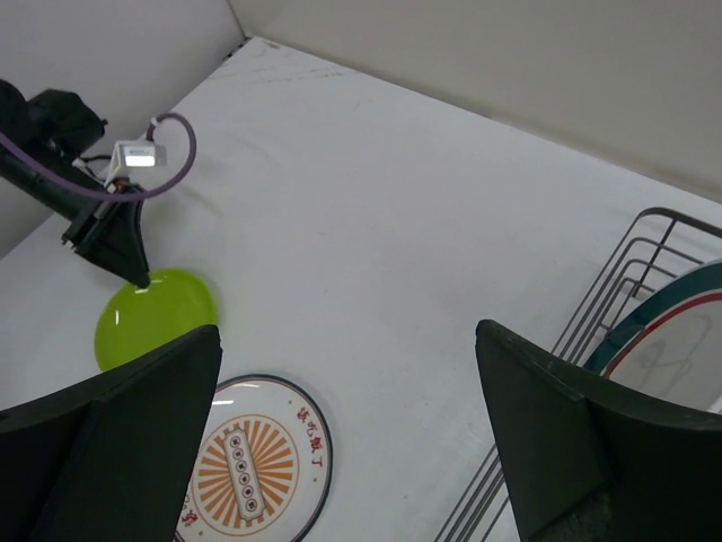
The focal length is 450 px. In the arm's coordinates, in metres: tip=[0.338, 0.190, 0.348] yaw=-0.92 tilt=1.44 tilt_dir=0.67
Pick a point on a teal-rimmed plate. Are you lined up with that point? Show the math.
Teal-rimmed plate: at (666, 305)
Where the gripper would land, going straight down: (413, 475)
Gap right in the image ≈ 0.232 m
Gap up in the image ≈ 0.116 m
Image right, in the arm's axes = (cos(yaw), sin(yaw)) = (cos(-0.92), sin(-0.92)) = (0.606, -0.796)
Image up, in the arm's axes = (-sin(yaw), cos(yaw)) = (0.796, 0.606)
Move = gap right × image right + gap up × image up = 0.232 × (0.606, -0.796) + 0.116 × (0.796, 0.606) = (0.233, -0.114) m
New position = tip + move = (0.338, 0.190) + (0.233, -0.114) = (0.571, 0.076) m
Length of the move = √(0.233² + (-0.114)²) = 0.259 m
Lined up (within 0.02 m)? 0.259 ≥ 0.02, so no
